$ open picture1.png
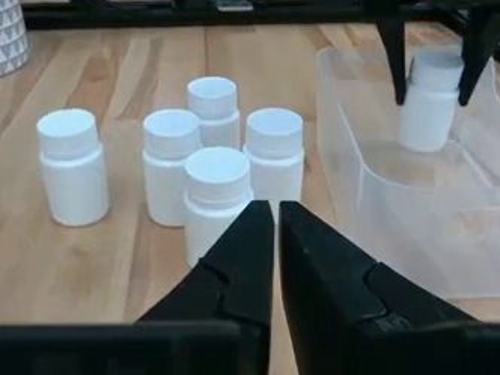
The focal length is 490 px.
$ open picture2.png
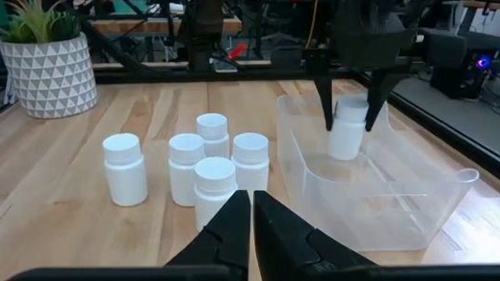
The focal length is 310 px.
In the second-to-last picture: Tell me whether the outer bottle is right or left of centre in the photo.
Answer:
left
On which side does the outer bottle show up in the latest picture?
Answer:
left
